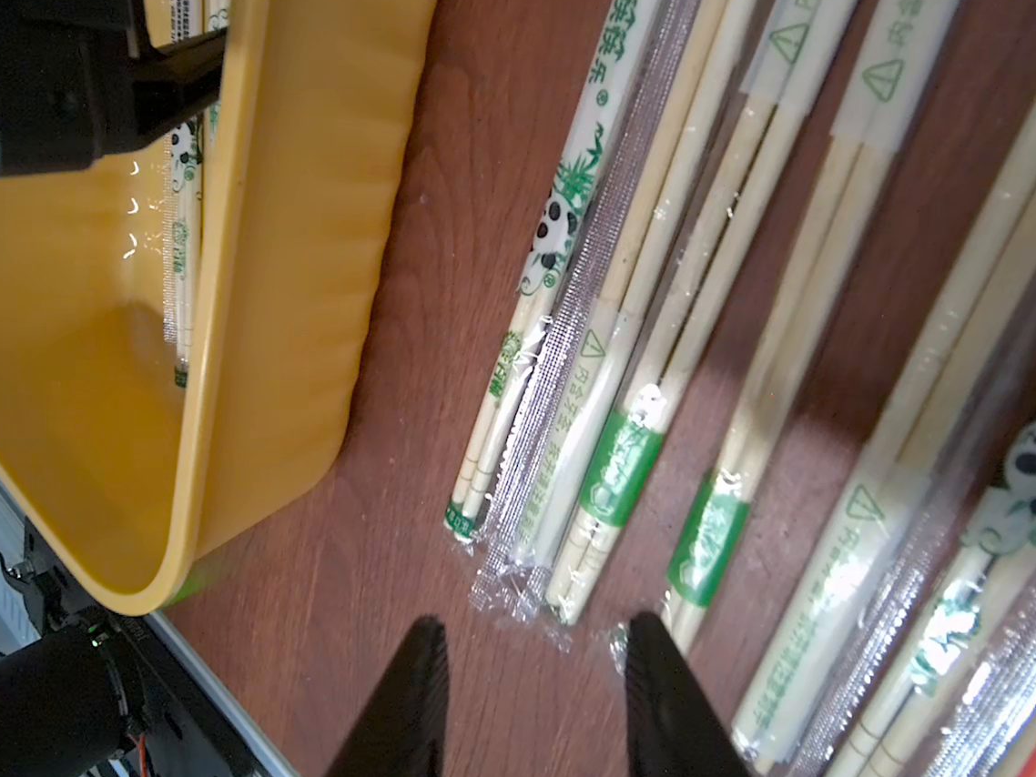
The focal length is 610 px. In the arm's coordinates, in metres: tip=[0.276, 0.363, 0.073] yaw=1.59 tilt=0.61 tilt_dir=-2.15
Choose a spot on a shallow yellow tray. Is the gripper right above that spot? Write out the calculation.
Shallow yellow tray: at (142, 468)
Where the gripper would land: (682, 505)
Gap right in the picture ≈ -0.191 m
Gap up in the picture ≈ -0.020 m (as if seen from straight overhead; perspective puts the point's pixel above the landing spot)
Picture right, in the arm's axes = (cos(yaw), sin(yaw)) = (cos(1.59), sin(1.59)) = (-0.019, 1.000)
Picture up, in the arm's axes = (-sin(yaw), cos(yaw)) = (-1.000, -0.019)
Move = gap right · picture right + gap up · picture up = -0.191 · (-0.019, 1.000) + (-0.020) · (-1.000, -0.019) = (0.024, -0.191) m
Goal = tip + move = (0.276, 0.363) + (0.024, -0.191) = (0.300, 0.172) m
Length of the move = √(0.024² + (-0.191)²) = 0.193 m
Lined up (within 0.02 m)? 0.193 ≥ 0.02, so no
